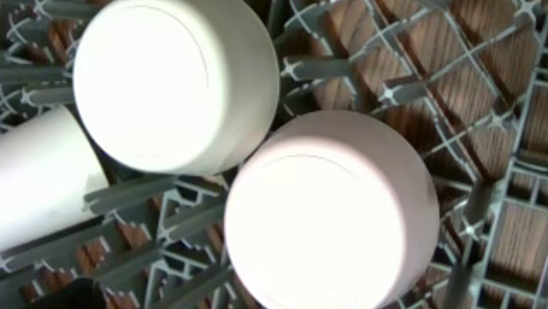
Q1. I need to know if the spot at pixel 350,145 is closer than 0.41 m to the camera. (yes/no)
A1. Yes

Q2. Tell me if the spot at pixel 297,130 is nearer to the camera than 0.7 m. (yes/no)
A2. Yes

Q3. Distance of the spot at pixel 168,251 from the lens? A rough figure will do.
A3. 0.43 m

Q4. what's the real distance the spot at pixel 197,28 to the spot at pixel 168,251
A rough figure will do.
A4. 0.19 m

